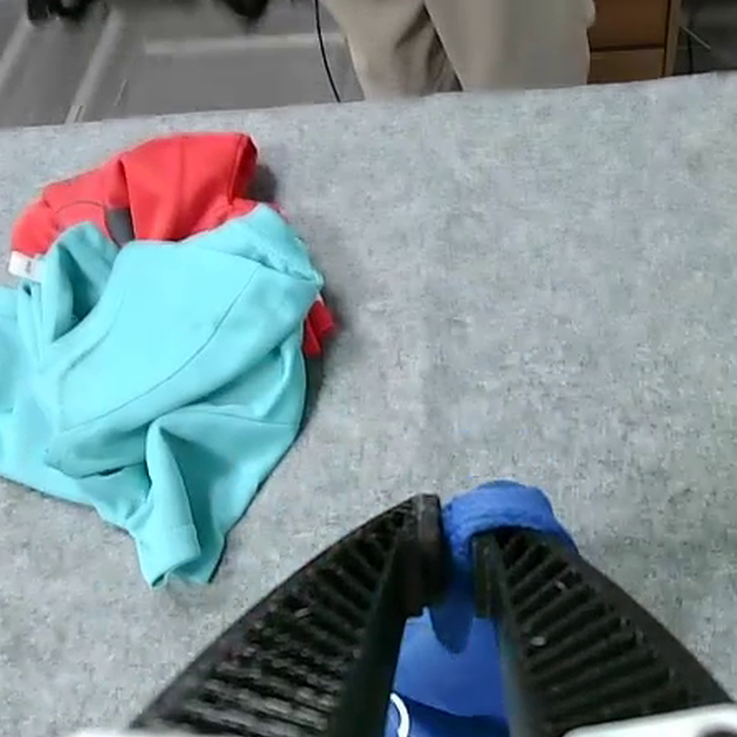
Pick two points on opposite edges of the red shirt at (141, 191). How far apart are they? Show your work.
Real span ~ 13.6 cm
Opposite edges: (33, 203), (250, 179)
Span in the image = sqrt((250 - 33)**2 + (203 - 179)**2) = 218 px
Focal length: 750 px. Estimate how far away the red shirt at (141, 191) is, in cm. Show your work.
Depth = focal length * real span / span in the image = 750 * 13.6 / 218 = 46.8 cm
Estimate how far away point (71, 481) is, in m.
0.41
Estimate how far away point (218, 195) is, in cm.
44.5
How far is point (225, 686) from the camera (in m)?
0.09
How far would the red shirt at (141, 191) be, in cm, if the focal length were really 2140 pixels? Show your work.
Depth = focal length * real span / span in the image = 2140 * 13.6 / 218 = 133.5 cm
